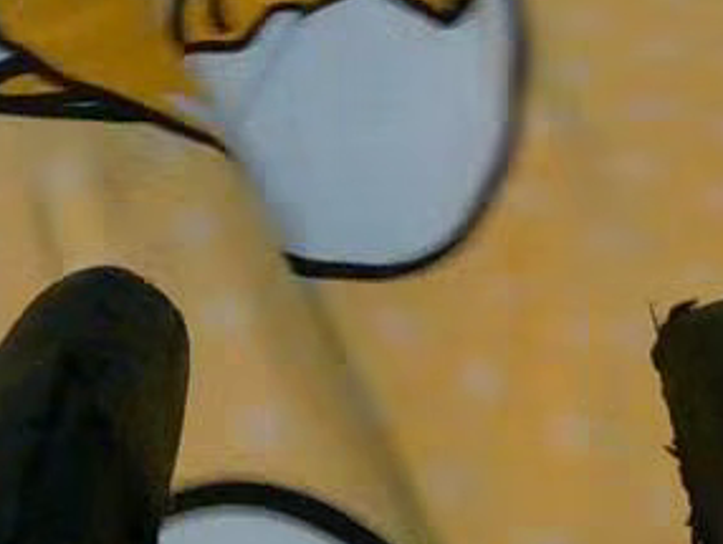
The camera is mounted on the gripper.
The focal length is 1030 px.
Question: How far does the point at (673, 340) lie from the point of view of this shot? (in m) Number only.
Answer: 0.107

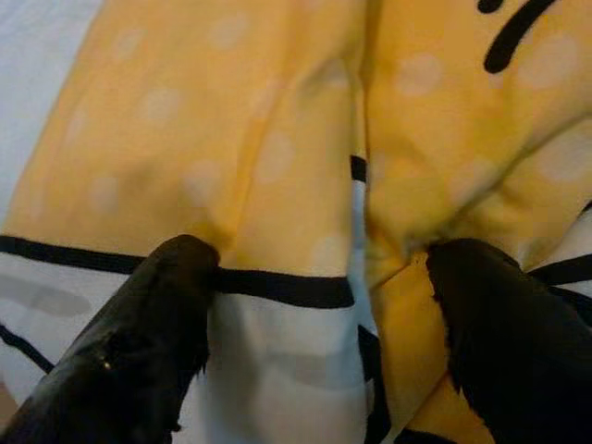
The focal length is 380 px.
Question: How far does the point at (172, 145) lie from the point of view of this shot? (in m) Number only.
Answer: 0.099

